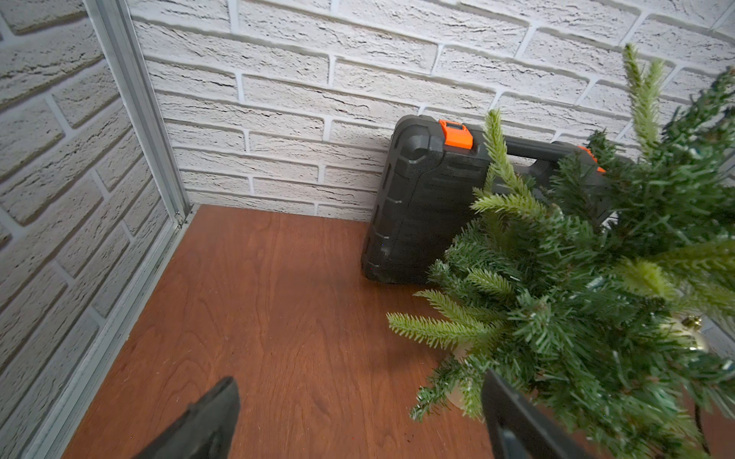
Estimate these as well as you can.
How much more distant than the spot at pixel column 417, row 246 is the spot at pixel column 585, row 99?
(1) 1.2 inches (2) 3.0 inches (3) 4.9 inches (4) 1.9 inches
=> (2) 3.0 inches
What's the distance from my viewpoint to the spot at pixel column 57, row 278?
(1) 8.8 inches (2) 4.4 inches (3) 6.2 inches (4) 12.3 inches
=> (4) 12.3 inches
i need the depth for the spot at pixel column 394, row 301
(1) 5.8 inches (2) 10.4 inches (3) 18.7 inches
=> (3) 18.7 inches
